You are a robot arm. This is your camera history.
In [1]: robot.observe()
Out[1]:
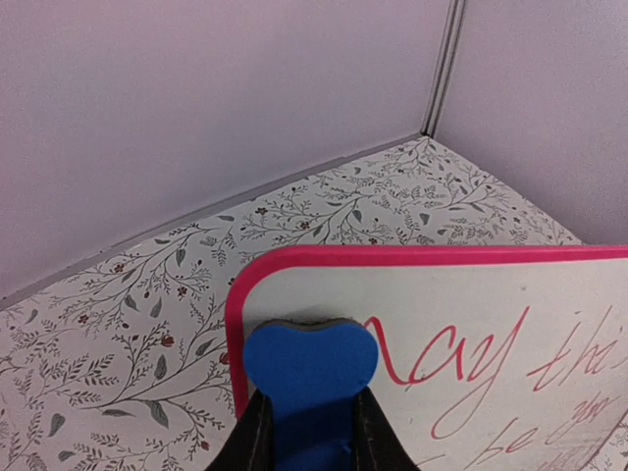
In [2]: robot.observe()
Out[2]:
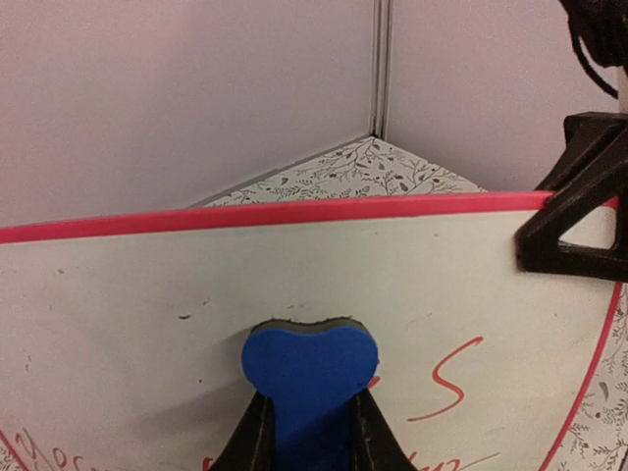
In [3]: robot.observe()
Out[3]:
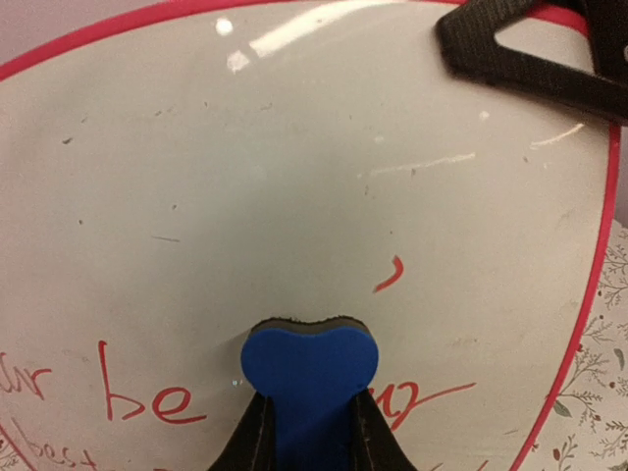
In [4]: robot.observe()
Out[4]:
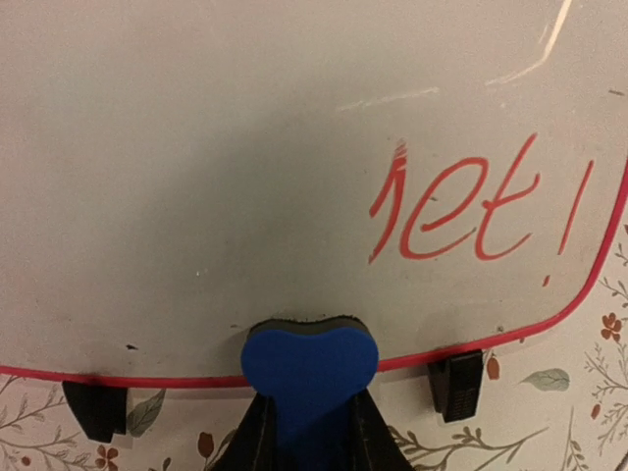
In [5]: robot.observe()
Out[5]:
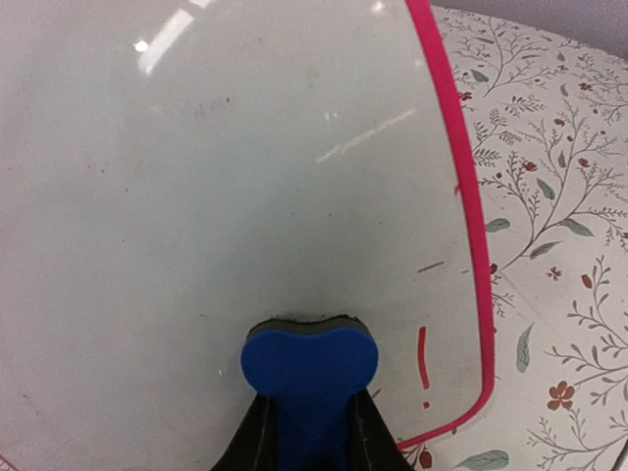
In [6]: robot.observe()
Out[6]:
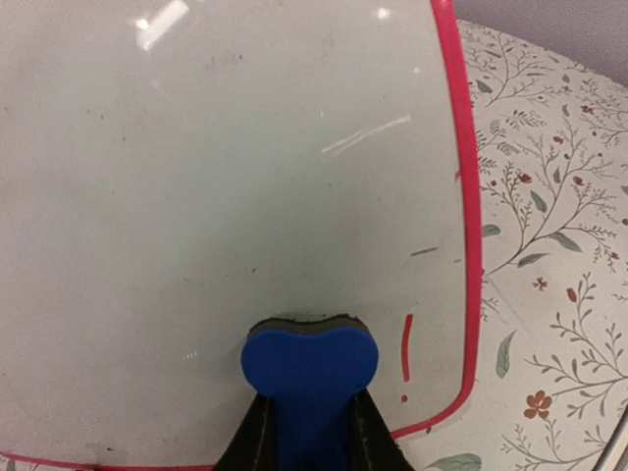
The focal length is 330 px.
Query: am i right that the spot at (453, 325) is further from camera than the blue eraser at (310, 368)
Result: Yes.
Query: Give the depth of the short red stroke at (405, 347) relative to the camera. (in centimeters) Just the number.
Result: 11.0
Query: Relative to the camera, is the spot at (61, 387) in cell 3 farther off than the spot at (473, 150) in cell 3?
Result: Yes.
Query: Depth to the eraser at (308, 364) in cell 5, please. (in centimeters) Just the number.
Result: 8.3
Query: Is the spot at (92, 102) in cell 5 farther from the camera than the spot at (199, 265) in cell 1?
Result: No.
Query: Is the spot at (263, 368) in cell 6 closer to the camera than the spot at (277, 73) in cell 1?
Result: Yes.
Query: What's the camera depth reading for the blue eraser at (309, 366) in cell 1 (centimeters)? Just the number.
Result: 8.4
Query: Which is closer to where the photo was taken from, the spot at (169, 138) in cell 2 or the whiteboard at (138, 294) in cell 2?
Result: whiteboard at (138, 294) in cell 2
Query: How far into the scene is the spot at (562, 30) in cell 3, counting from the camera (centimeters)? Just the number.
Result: 6.8
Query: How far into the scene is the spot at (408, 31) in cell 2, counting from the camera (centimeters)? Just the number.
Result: 62.0
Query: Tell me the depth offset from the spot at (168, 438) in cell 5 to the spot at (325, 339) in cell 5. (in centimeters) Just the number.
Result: -3.6
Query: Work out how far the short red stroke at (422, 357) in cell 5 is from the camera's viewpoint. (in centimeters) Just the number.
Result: 11.2
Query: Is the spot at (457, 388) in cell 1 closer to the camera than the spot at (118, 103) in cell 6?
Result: No.
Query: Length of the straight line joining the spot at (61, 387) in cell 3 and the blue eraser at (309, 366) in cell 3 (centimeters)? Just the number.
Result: 13.3
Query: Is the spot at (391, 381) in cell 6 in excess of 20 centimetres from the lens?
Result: No.
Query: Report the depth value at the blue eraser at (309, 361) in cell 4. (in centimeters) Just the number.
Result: 8.3
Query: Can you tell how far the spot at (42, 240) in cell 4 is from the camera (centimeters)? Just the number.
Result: 8.0
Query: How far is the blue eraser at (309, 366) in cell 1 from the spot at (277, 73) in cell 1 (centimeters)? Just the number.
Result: 48.4
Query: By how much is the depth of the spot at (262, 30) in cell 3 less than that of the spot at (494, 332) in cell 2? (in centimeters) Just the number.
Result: 3.0
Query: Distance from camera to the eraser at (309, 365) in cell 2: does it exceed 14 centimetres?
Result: No.
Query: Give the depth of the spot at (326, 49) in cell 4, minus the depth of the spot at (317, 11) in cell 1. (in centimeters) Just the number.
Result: -38.3
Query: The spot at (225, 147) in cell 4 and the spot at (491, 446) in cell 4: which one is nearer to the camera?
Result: spot at (225, 147) in cell 4
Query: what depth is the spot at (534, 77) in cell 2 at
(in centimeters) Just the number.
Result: 45.4
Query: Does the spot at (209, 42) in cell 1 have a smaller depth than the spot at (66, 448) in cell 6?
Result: No.
